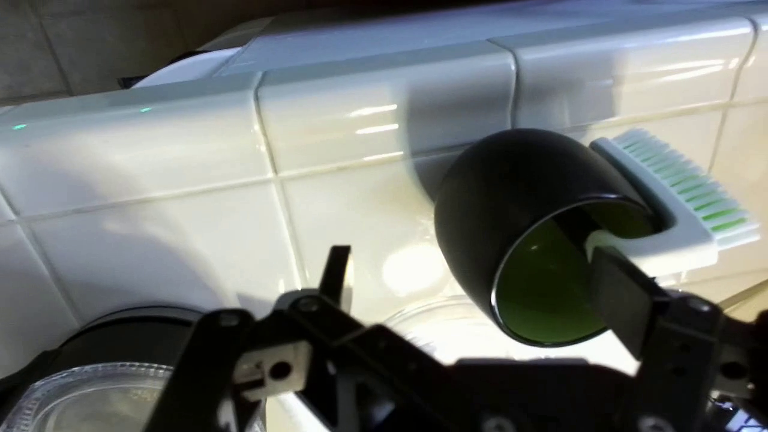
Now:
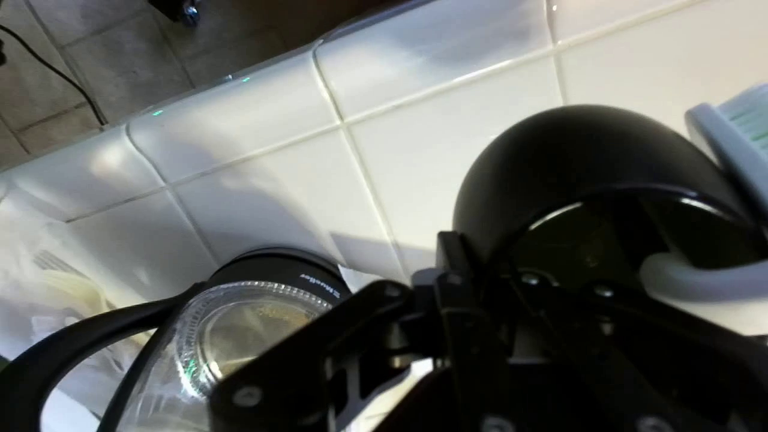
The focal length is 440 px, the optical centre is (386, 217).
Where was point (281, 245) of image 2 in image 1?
[171, 303]
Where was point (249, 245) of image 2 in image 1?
[125, 300]
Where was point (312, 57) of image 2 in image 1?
[254, 99]
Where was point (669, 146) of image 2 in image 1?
moved
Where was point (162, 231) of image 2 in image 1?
[1, 275]
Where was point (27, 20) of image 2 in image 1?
out of view
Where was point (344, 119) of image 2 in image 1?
[278, 173]
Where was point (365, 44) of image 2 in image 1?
[318, 96]
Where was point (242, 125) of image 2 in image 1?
[144, 160]
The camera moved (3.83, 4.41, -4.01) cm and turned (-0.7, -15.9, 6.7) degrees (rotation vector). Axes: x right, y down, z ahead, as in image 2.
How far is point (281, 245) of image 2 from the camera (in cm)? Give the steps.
In image 1: (171, 303)
Lens distortion: small
With the camera's turn undone = (171, 303) rotated by (0.7, 15.9, -6.7) degrees = (317, 306)
Parallax in y = 306 - 245 = 61 px
Pixels from centre = 306 - 217 = 89 px
Depth = (focal length * move down - pixels from centre * move ahead) / parallax = (440 * 4.41 - 89 * (-4.01)) / 61 = (1940.4 - (-356.89)) / 61 = 2297.29 / 61 = 37.7 cm
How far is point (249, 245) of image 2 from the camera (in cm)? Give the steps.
In image 1: (125, 300)
Lens distortion: small
With the camera's turn undone = (125, 300) rotated by (0.7, 15.9, -6.7) degrees = (280, 306)
Parallax in y = 306 - 245 = 61 px
Pixels from centre = 306 - 217 = 89 px
Depth = (focal length * move down - pixels from centre * move ahead) / parallax = (440 * 4.41 - 89 * (-4.01)) / 61 = (1940.4 - (-356.89)) / 61 = 2297.29 / 61 = 37.7 cm
